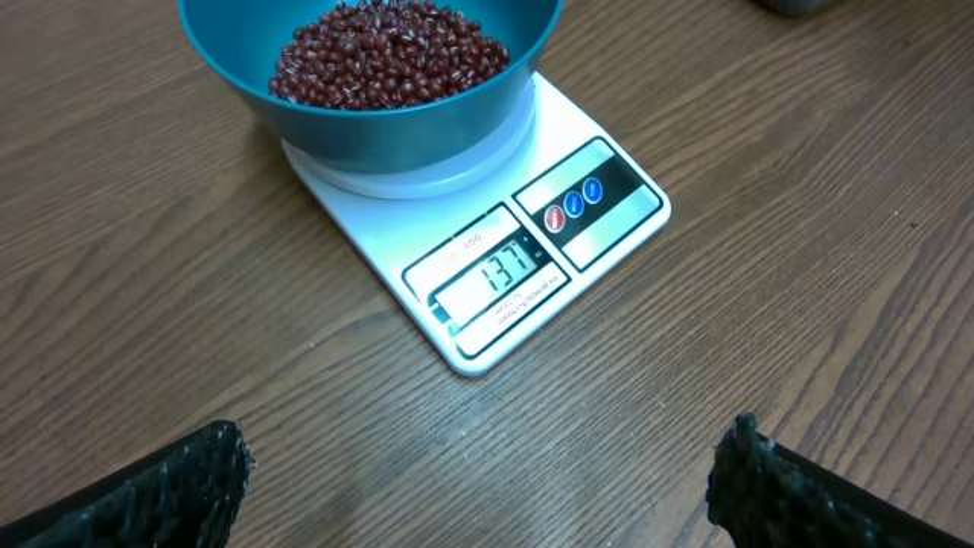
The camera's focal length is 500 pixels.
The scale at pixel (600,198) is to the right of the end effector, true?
yes
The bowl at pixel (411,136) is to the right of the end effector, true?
no
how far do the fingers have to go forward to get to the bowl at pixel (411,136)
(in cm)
approx. 13.2 cm
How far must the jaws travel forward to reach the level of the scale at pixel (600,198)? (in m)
approx. 0.189 m
